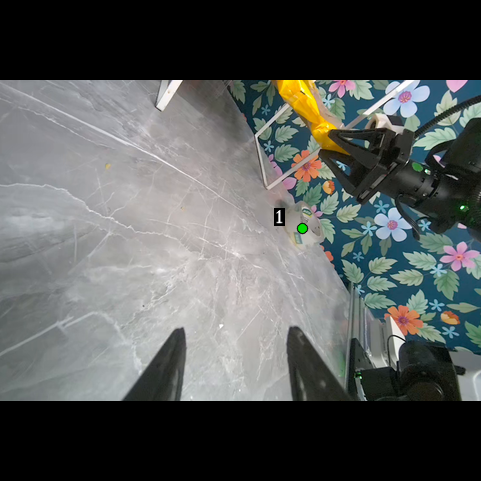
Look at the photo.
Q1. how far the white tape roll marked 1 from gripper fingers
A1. 0.411 m

